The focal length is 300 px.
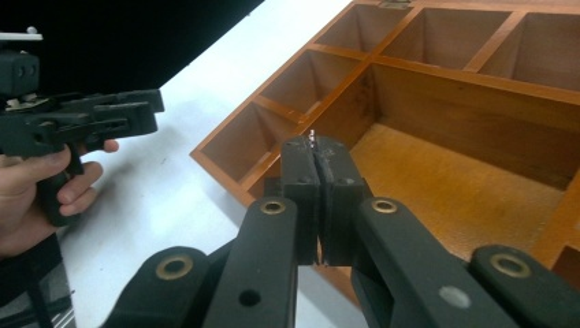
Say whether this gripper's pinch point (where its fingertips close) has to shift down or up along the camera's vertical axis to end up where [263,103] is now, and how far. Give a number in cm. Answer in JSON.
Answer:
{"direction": "up", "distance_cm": 5.1}

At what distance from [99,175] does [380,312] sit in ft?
0.99

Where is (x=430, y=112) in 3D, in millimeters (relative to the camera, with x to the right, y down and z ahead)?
(90, -33, 190)

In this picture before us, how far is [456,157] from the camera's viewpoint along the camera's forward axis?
18.7cm

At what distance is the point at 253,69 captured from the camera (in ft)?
1.16

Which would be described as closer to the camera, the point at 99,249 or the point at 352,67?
the point at 352,67

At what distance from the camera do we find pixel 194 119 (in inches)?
13.22

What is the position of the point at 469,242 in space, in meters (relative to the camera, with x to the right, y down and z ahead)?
(0.095, 0.042, 0.156)

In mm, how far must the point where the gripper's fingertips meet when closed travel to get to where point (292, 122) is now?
90

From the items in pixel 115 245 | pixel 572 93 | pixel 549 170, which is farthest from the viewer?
pixel 115 245

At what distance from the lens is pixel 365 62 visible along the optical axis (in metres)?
0.20

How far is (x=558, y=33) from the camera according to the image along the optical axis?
16.7cm

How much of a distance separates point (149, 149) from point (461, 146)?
305mm

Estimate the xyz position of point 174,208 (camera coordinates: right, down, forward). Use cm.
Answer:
(-10.1, 3.9, 26.2)

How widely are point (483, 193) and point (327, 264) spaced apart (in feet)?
0.42

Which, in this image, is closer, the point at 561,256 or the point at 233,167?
the point at 561,256

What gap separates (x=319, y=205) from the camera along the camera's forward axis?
0.282ft

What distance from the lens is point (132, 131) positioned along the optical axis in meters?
0.23

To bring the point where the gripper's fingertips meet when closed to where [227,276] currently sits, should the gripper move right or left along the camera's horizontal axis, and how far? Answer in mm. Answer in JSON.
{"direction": "left", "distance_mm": 20}

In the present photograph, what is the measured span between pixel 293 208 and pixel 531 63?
0.666 ft

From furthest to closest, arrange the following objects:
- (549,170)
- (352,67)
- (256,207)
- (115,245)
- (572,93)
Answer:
(115,245)
(352,67)
(549,170)
(572,93)
(256,207)

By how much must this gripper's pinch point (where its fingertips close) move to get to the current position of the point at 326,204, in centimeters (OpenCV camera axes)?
(0.1, 0.5, -3.0)

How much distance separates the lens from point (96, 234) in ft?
0.93

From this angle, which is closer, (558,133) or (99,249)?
(558,133)

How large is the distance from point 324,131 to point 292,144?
0.292ft

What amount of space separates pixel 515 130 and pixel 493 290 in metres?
0.14

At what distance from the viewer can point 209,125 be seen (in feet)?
1.04
